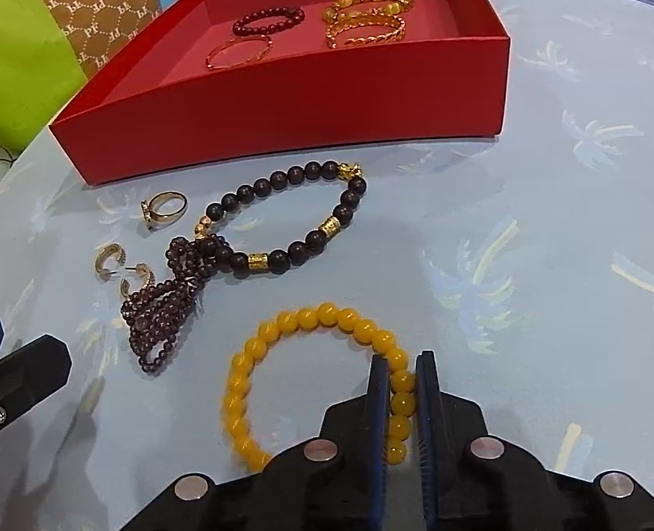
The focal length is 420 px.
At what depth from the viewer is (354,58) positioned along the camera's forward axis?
0.152m

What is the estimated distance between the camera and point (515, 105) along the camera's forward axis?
191mm

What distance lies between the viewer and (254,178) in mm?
196

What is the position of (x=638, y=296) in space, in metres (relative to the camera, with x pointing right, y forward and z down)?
(0.109, 0.118, 0.011)

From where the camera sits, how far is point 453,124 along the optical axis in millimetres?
173

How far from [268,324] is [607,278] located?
12.2 centimetres

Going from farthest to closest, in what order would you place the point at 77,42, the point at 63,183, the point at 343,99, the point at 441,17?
the point at 77,42, the point at 441,17, the point at 63,183, the point at 343,99

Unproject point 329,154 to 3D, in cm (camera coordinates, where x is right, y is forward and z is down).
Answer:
(0.0, 19.3, -5.2)

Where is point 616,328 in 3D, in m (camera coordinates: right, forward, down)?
(0.095, 0.114, 0.021)

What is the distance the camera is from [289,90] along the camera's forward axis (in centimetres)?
16.8

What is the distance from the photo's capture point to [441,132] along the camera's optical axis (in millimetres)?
177

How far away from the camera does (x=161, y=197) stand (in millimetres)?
205

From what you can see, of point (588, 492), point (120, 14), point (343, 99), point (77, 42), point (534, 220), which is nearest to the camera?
point (588, 492)

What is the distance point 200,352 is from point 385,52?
0.133 m

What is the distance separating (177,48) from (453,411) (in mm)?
352

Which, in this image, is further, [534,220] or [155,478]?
[534,220]

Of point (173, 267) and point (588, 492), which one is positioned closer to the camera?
point (588, 492)

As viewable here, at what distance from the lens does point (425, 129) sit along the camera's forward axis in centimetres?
17.8

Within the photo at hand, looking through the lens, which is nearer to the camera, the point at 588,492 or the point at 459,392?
the point at 588,492

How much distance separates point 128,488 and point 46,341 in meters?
0.057

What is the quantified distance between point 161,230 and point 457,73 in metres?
0.151

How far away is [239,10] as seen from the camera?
34.7 centimetres
